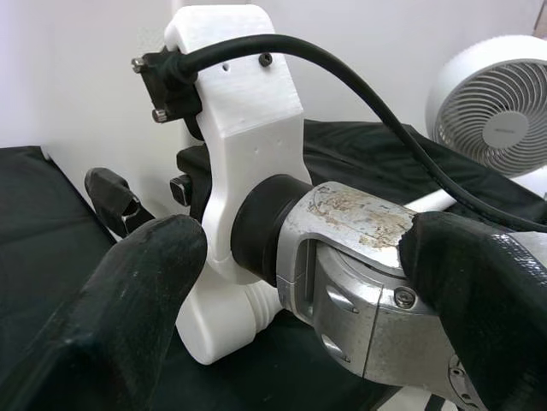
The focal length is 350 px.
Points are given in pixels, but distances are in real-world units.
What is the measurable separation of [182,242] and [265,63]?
0.088 meters

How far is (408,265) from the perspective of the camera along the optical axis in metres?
0.097

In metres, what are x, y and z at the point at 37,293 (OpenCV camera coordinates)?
(-0.191, 0.072, 0.277)

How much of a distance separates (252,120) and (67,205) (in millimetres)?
356

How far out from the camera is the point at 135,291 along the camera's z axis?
6.4 cm

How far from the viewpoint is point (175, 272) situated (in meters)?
0.080

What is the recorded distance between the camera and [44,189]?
437mm

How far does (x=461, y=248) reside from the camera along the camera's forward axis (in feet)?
0.248

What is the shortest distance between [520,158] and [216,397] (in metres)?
0.699

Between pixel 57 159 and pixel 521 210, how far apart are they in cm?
64.5

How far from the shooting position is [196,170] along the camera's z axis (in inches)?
6.43

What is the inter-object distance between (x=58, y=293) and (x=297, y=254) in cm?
24.3

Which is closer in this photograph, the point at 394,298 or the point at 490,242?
the point at 490,242

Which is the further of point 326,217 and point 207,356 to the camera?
point 207,356

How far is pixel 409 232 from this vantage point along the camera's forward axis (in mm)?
96

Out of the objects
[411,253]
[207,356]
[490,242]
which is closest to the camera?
[490,242]

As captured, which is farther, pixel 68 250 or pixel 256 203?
pixel 68 250

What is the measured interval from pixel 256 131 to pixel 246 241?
45mm

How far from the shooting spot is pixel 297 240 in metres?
0.125

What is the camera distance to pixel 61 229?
36.2 centimetres

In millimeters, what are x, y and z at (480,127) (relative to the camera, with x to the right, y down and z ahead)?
(381, -142, 637)

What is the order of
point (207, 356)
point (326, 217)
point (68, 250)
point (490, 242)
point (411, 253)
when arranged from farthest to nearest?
point (68, 250), point (207, 356), point (326, 217), point (411, 253), point (490, 242)

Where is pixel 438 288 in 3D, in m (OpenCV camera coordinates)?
(0.040, 0.021, 0.086)
